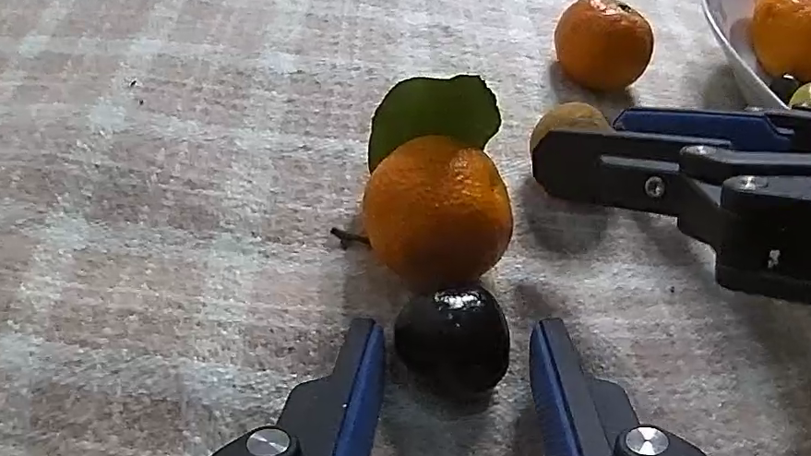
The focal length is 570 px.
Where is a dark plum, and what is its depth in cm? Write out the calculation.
Pixel: (453, 340)
Edge pixels: (395, 353), (509, 333)
Size in the image = √((509 - 395)² + (353 - 333)²) = 116 px
True size ≈ 2.5 cm
Depth = focal length · true size / size in the image = 570 · 2.5 / 116 = 12.3 cm
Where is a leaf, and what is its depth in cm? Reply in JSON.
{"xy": [434, 110], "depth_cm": 13.7}
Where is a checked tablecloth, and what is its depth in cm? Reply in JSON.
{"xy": [101, 149], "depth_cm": 14.1}
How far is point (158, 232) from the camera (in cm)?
13.1
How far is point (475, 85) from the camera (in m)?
0.136
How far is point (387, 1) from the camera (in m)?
0.225
